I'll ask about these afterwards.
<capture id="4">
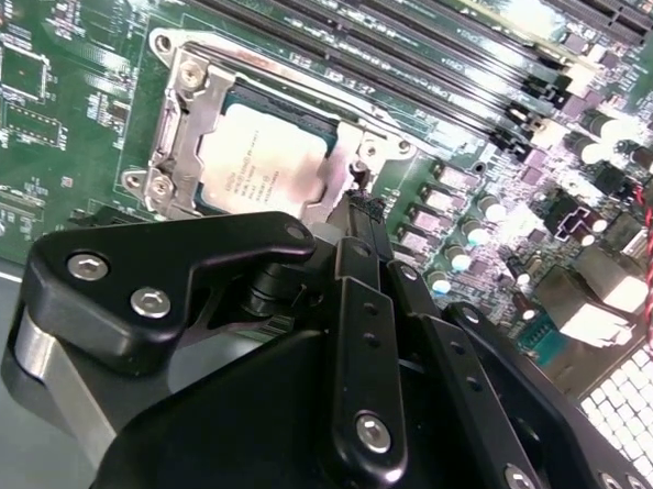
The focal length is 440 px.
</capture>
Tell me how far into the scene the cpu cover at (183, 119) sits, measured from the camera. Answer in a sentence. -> The camera sees the cpu cover at (183, 119) at a depth of 157 millimeters.
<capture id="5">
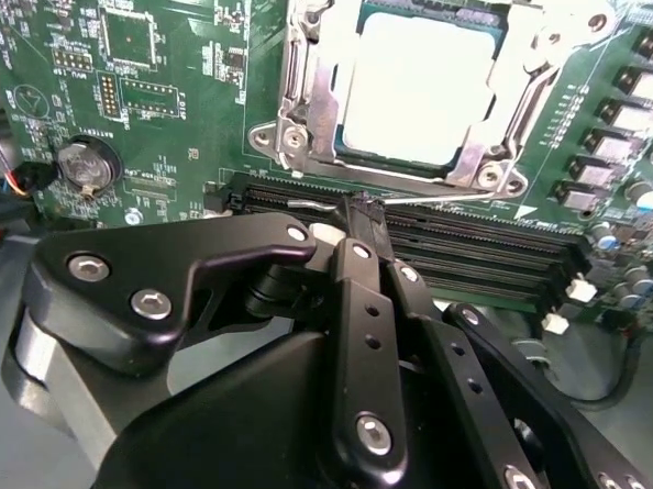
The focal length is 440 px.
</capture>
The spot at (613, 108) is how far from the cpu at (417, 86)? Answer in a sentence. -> Taking depth into account, the cpu at (417, 86) and the spot at (613, 108) are 63 millimeters apart.
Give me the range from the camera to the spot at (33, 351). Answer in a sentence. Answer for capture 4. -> From the look of it, the spot at (33, 351) is 73 millimeters from the camera.
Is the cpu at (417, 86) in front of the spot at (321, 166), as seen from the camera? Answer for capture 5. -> yep
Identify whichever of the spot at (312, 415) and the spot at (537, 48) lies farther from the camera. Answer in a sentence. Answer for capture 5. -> Ranking the spot at (312, 415) and the spot at (537, 48) by depth, the farther comes out as the spot at (537, 48).
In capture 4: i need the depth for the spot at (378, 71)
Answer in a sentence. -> The spot at (378, 71) sits 153 millimeters from the camera.
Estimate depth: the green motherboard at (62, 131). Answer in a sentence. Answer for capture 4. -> The green motherboard at (62, 131) lies at roughly 166 millimeters from the camera.
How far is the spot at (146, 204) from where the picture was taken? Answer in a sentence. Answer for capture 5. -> The spot at (146, 204) appears at a camera distance of 181 millimeters.
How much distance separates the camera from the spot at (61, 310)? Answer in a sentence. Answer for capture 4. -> Measured from the camera, the spot at (61, 310) is 68 millimeters away.
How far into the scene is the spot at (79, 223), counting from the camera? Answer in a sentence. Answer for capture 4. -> Measured from the camera, the spot at (79, 223) is 167 millimeters away.
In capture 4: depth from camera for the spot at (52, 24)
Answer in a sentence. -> Looking through the camera, the spot at (52, 24) is about 147 millimeters away.
